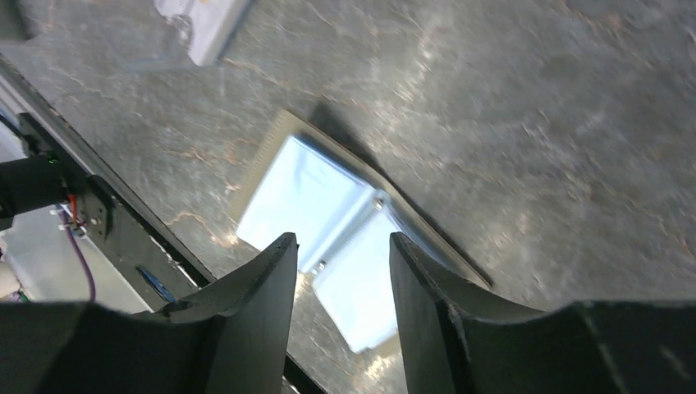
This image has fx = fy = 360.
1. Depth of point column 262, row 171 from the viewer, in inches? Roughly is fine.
9in
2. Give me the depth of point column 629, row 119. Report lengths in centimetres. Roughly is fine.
14cm
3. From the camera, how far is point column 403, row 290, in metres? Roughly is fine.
0.12m
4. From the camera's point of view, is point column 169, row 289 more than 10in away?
Yes
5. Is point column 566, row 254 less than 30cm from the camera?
Yes
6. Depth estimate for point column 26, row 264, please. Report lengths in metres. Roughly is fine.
0.73m
